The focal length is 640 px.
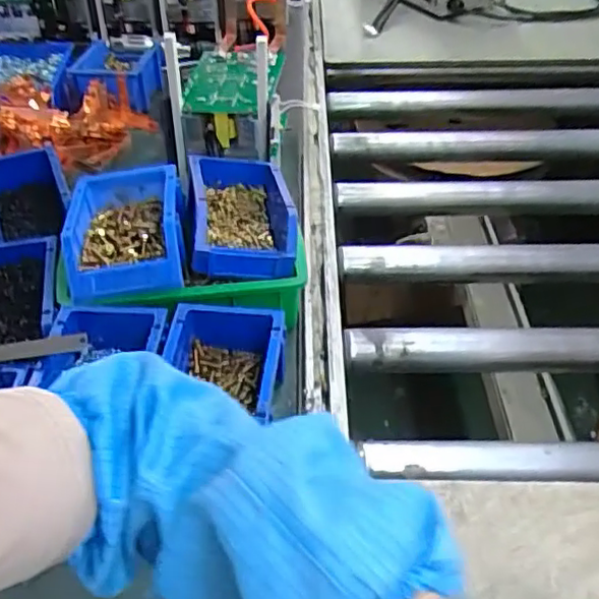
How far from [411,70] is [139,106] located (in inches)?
21.90

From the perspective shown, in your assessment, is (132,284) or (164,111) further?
(164,111)

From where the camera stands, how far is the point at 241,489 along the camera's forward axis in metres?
0.254

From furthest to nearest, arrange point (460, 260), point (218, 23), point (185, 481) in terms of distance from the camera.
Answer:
point (218, 23)
point (460, 260)
point (185, 481)

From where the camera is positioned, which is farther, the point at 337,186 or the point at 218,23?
the point at 218,23

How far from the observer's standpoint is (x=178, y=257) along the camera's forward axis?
2.002ft

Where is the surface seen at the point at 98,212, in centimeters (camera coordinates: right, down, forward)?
(-21.7, -9.4, 68.1)

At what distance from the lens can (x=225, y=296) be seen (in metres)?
0.610

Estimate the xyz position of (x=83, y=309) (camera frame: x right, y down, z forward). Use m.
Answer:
(-0.200, 0.009, 0.586)

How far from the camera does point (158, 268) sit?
60.2 centimetres

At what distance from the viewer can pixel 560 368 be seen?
2.357 feet

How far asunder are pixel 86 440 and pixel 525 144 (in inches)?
37.36

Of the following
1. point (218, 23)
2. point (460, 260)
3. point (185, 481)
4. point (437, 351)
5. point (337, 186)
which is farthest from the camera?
point (218, 23)

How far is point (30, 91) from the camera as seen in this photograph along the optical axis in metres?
0.915

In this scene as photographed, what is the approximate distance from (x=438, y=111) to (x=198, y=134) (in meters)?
0.575

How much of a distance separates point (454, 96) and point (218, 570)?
1.064m

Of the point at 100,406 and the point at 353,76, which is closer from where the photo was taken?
the point at 100,406

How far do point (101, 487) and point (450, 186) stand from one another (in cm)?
76.1

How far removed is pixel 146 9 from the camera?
125.2cm

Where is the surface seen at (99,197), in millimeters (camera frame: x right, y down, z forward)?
(-216, -110, 680)

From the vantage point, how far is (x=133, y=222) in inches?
25.54

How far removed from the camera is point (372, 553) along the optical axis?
8.95 inches

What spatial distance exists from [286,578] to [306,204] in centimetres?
68.6
